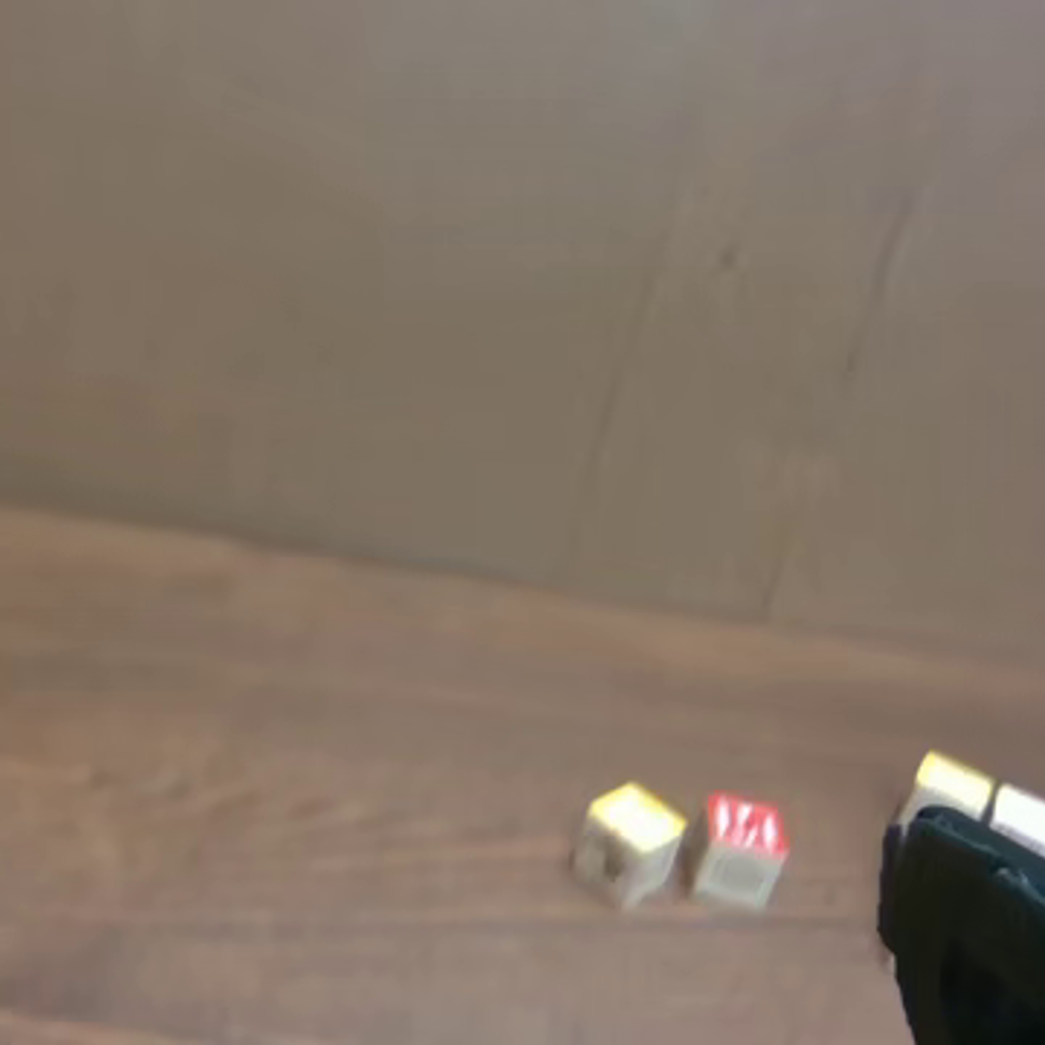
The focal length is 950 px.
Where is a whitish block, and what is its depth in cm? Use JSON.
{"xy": [631, 837], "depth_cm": 37.5}
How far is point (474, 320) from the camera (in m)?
0.594
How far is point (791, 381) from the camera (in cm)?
60.7
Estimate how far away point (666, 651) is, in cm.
59.5
